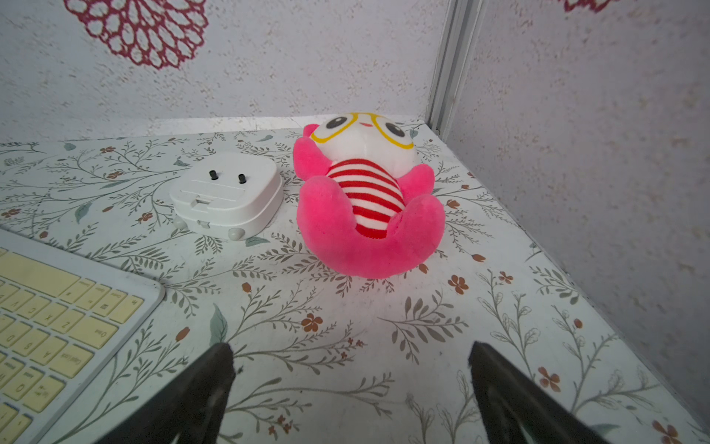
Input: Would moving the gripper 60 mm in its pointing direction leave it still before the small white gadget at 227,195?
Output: yes
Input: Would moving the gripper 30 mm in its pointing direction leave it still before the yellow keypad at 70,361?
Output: yes
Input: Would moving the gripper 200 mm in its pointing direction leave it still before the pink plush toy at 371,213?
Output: no
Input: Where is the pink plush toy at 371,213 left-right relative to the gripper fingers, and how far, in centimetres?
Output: right: 1.2 cm
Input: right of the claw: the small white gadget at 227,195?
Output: no
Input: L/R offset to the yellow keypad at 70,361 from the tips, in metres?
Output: left: 0.189 m
